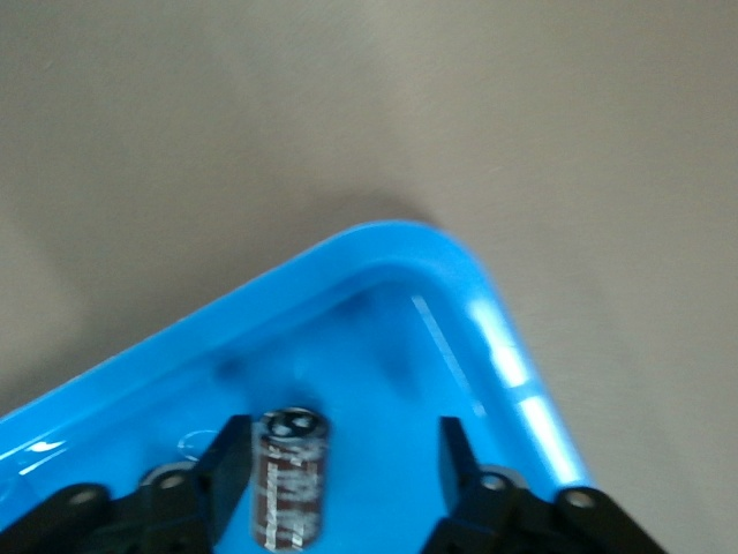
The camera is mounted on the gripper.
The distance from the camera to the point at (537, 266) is 0.168 metres.
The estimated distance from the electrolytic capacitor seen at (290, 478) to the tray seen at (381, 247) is 0.084 metres.
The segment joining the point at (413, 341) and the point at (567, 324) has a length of 0.060 metres.
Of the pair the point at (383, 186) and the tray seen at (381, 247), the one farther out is the point at (383, 186).
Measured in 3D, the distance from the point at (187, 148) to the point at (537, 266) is 0.139 metres.
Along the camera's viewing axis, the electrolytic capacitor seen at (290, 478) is 0.151 metres out.
